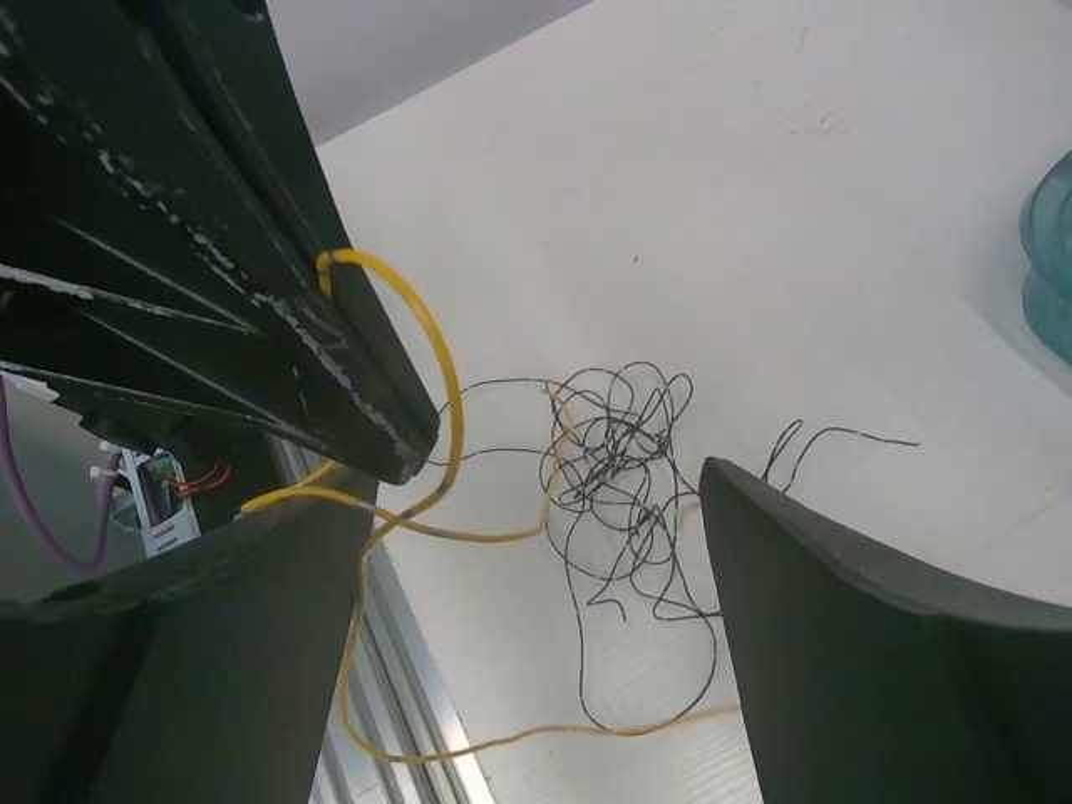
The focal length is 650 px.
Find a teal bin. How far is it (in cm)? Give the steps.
Position in the image: (1047, 210)
Endpoints: (1046, 176), (1046, 344)
Apparent size = 344 − 176 = 168 px
Actual size ≈ 10.9 cm
Depth = focal length × actual size / apparent size = 650 × 10.9 / 168 = 42.2 cm
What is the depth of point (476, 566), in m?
0.44
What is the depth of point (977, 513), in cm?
41.0
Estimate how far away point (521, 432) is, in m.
0.48
